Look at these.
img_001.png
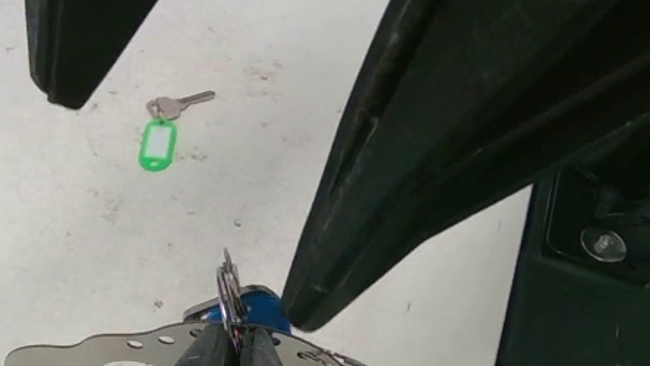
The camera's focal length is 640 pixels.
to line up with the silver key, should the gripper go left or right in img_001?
left

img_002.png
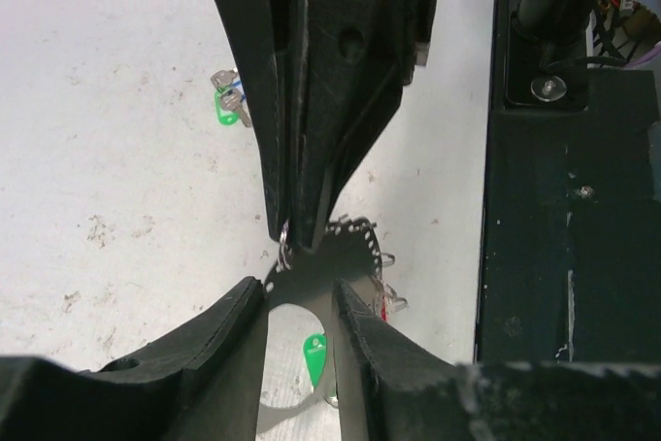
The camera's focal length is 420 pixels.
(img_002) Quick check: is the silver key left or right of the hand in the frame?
left

